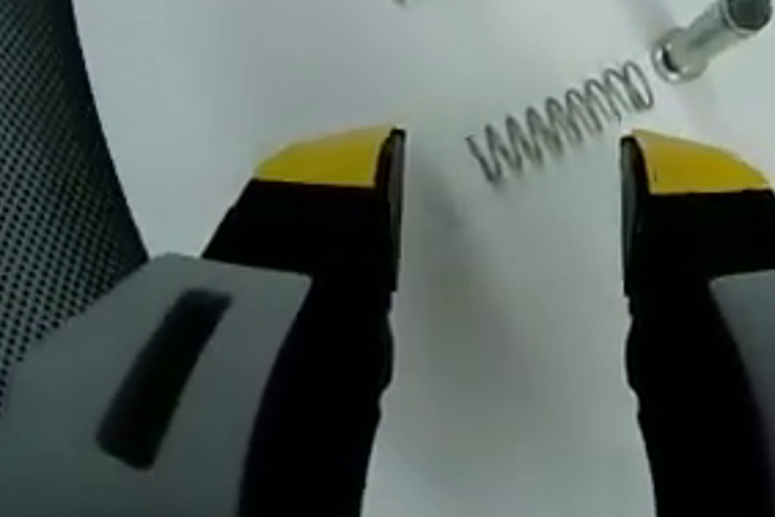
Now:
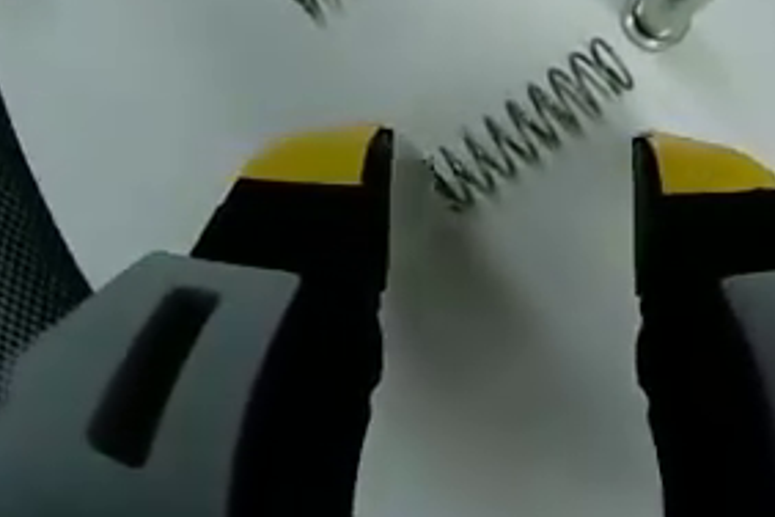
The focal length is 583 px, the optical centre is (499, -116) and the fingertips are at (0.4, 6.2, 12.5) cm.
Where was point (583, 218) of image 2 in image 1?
[585, 214]
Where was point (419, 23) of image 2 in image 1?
[488, 22]
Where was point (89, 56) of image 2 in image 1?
out of view
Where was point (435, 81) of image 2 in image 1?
[494, 72]
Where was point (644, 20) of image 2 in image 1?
[671, 56]
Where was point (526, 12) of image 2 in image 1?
[578, 29]
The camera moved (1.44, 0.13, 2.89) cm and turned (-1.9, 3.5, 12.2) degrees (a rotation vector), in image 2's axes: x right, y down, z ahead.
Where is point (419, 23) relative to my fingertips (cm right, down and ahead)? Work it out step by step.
In image 1: (488, 22)
Lens distortion: small
With the camera's turn undone = (488, 22) rotated by (1.9, -3.5, -12.2) degrees = (480, 5)
Shift in x = 480 − 419 = 61 px
Pixels from centre = 480 − 499 = -19 px
Depth = (focal length × move right − pixels from centre × move ahead) / shift = (583 × 1.44 − (-19) × 2.89) / 61 = (839.52 − (-54.91)) / 61 = 894.43 / 61 = 14.7 cm
Right of the camera = (x − centre x) × depth / focal length = (419 − 499) × 14.7 / 583 = -2.0 cm
Down from the camera = (y − centre y) × depth / focal length = (23 − (-116)) × 14.7 / 583 = 3.5 cm
From the fingertips = (right, down, depth) − fingertips = (-2.0, 3.5, 14.7) − (0.4, 6.2, 12.5) = (-2.4, -2.7, 2.2) cm
Between the fingers? no
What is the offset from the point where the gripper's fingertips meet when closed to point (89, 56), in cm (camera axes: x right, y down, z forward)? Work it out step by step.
In image 1: out of view, so can't triangulate
Estimated depth ≈ 14.3 cm
Right of the camera ≈ -12.8 cm
Down from the camera ≈ 5.4 cm
From the fingertips = (right, down, depth) − fingertips = (-12.8, 5.4, 14.3) − (0.4, 6.2, 12.5) = (-13.2, -0.8, 1.8) cm
Between the fingers? no
